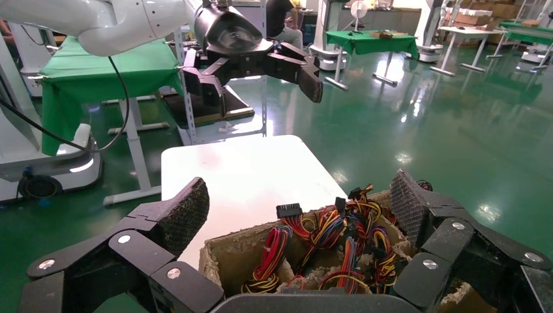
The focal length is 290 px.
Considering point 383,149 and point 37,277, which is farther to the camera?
point 383,149

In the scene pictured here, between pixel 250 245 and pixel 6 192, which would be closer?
pixel 250 245

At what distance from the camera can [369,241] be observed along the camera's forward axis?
430mm

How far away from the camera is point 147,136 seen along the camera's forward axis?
2.338m

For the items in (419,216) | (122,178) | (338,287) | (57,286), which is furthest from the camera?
(122,178)

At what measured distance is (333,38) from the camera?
133.19 inches

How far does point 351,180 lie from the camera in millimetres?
1968

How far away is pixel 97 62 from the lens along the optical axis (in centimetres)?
141.1

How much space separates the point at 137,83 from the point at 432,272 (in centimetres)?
158.7

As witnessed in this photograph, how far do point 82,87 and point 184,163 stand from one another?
0.726 m

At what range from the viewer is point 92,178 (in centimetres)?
174.4

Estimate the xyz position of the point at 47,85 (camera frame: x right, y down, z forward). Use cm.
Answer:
(-99.8, -32.3, 121.9)

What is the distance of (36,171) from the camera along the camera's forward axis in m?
1.574

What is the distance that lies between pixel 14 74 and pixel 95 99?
539 mm

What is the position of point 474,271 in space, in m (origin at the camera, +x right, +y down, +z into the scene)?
(0.064, 0.037, 0.092)

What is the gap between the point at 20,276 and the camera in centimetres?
124.4

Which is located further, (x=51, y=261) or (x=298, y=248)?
(x=298, y=248)

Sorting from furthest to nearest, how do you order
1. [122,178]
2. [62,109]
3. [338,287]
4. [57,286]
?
[122,178]
[62,109]
[338,287]
[57,286]

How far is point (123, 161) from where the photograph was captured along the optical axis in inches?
77.76

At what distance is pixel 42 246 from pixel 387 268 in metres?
1.645

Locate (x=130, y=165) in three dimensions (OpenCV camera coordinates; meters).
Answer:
(-1.008, 0.043, 1.932)

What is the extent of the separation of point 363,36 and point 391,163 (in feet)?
6.181

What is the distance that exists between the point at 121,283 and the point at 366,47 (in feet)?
11.900
